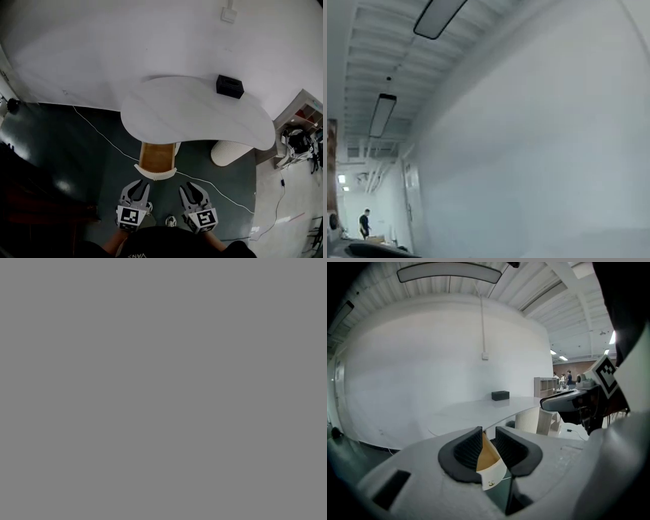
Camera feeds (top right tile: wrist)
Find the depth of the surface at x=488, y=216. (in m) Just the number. 1.376
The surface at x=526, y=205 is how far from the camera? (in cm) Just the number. 109.5
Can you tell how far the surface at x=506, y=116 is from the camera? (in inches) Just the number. 55.4
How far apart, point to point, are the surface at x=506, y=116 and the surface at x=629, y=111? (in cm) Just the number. 84.9
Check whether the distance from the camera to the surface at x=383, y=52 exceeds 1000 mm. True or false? True.
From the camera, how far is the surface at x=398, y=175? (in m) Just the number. 3.981
